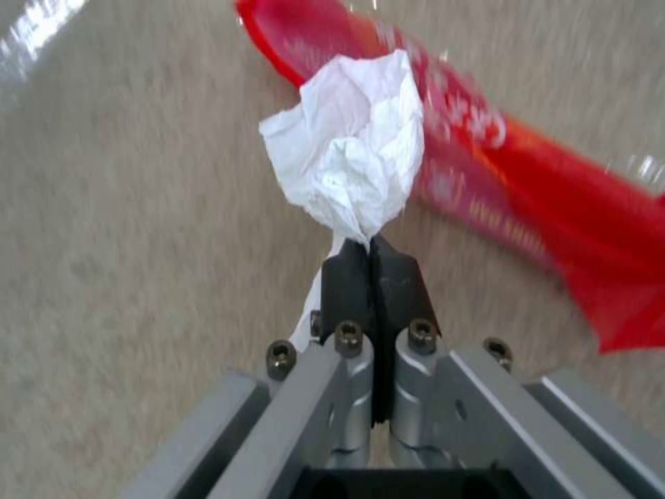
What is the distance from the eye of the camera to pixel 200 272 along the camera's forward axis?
177mm

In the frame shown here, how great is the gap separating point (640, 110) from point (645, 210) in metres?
0.057

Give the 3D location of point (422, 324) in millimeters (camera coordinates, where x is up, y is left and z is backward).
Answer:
(-16, -25, -95)

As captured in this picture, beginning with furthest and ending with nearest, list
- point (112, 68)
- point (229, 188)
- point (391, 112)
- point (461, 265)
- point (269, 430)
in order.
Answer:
point (112, 68) > point (229, 188) > point (461, 265) > point (391, 112) > point (269, 430)

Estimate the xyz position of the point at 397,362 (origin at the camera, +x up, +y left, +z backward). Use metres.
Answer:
(-0.023, -0.018, -0.092)

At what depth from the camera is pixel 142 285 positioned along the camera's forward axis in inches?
7.15

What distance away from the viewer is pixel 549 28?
7.02 inches

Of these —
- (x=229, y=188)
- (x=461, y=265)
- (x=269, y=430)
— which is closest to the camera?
(x=269, y=430)

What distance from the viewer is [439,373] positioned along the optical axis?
85mm

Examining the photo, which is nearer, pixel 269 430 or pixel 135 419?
pixel 269 430

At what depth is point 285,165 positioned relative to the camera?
0.125 metres

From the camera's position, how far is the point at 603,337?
140 millimetres

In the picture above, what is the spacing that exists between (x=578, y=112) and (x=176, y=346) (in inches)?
8.54

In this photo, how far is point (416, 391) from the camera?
9.0cm

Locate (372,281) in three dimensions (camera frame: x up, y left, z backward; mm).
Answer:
(-8, -13, -115)

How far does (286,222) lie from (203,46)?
4.38 inches

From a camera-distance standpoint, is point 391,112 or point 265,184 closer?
point 391,112

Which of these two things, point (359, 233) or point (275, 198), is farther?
point (275, 198)

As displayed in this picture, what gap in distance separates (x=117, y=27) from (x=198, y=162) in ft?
0.366

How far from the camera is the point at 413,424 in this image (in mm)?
94

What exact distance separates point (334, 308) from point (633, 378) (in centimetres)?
12.6

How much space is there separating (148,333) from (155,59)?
13.4cm

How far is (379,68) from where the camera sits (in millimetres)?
127
